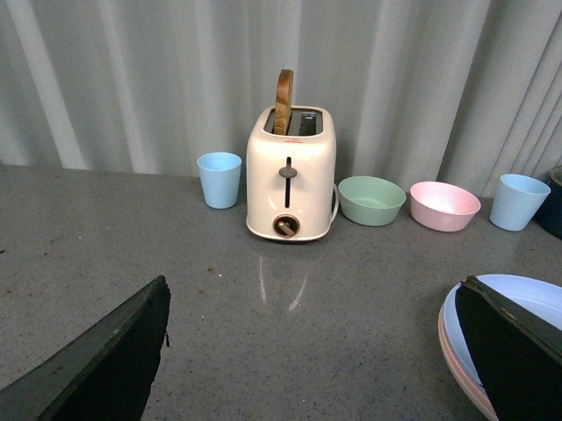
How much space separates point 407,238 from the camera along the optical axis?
58.4cm

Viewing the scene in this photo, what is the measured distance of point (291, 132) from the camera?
524 mm

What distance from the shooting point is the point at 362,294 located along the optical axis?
46.7 centimetres

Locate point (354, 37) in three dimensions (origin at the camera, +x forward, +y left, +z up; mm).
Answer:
(606, -128, 311)

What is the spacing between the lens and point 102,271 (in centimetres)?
48.9

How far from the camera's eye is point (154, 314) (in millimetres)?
88

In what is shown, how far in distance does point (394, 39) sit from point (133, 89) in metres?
0.478

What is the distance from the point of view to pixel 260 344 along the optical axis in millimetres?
392

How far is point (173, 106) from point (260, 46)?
0.689ft

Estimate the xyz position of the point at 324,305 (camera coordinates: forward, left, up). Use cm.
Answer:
(44.7, -5.6, -11.5)

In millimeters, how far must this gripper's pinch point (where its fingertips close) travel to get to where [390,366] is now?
324

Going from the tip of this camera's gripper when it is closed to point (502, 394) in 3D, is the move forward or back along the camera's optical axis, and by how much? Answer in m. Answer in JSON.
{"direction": "back", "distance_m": 0.020}

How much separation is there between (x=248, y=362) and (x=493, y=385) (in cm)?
32.0

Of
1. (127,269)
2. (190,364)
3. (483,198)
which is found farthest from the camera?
(483,198)

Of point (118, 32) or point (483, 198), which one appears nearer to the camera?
point (118, 32)

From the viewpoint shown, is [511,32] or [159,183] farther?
[159,183]

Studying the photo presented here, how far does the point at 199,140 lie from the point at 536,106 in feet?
2.032

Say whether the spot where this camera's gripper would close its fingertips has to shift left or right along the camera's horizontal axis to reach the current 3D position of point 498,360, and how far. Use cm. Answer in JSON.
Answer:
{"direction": "right", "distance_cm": 4.3}

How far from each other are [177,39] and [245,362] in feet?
1.821

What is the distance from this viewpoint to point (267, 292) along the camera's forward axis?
0.465 meters

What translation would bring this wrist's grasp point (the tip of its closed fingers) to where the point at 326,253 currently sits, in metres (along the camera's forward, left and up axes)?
(0.441, -0.062, -0.038)

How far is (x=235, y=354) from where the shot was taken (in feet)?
1.245

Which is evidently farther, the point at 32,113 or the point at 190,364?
the point at 32,113

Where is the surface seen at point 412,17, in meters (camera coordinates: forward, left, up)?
(0.578, -0.219, 0.331)

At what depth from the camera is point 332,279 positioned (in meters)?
0.492

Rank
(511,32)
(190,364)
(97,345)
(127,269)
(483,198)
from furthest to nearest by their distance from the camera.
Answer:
(483,198) → (511,32) → (127,269) → (190,364) → (97,345)

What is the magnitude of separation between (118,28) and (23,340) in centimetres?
50.6
